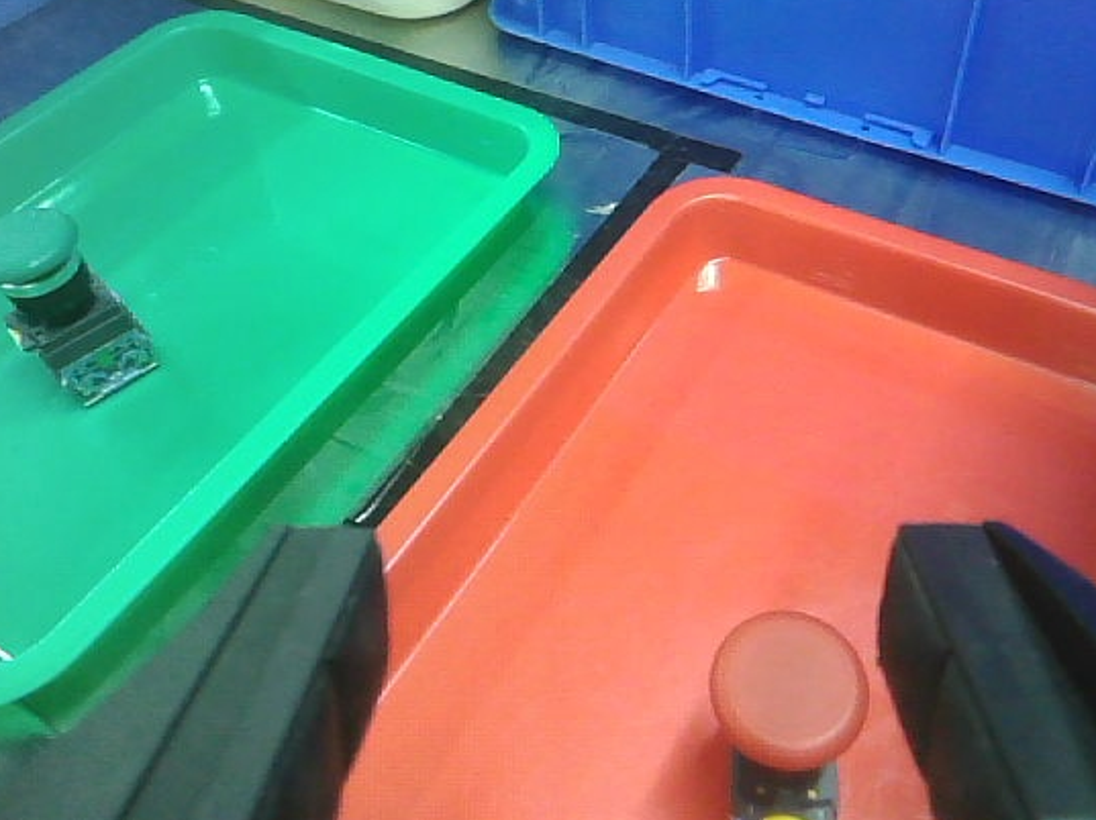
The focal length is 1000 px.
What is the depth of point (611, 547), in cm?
35.5
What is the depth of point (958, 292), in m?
0.403
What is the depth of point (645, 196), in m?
0.487
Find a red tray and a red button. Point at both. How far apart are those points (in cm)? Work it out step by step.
Red tray: at (786, 376), depth ≈ 40.4 cm
Red button: at (790, 692), depth ≈ 24.2 cm
Gap in the image plane ≈ 7.2 cm
Depth gap = 40.4 - 24.2 = 16.2 cm
Total distance = √(gap in the image plane² + depth gap²) = √(7.2² + 16.2²) = 17.7 cm
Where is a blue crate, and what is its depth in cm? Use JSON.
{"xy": [1076, 35], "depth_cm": 41.8}
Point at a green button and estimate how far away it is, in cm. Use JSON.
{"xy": [33, 239], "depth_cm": 36.6}
